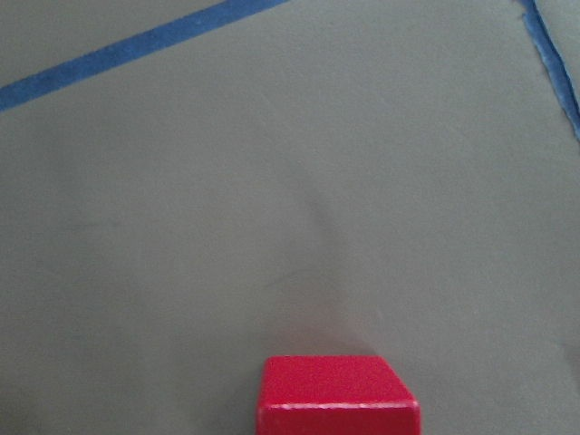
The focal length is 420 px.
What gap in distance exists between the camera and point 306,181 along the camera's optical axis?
0.179 m

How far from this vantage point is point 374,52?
0.182 metres

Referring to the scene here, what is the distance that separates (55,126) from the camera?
180 millimetres

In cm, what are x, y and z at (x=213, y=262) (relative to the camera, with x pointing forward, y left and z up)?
(17.8, 3.2, -1.8)

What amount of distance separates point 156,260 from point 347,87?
0.110m

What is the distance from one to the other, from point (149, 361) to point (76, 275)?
47 millimetres

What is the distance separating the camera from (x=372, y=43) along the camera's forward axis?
182mm

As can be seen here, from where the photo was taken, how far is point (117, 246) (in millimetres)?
178

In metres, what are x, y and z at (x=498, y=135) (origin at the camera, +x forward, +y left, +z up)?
(0.180, -0.089, 0.036)

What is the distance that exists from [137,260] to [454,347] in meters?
0.138

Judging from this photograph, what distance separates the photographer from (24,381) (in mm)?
175

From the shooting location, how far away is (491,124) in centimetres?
18.1

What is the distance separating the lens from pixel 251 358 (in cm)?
17.6

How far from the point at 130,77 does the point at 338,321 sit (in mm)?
137

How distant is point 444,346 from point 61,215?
0.171 meters

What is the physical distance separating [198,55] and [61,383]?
15.0 cm

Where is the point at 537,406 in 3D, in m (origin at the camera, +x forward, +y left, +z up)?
(0.175, -0.104, -0.078)

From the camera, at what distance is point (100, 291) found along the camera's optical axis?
0.581 ft
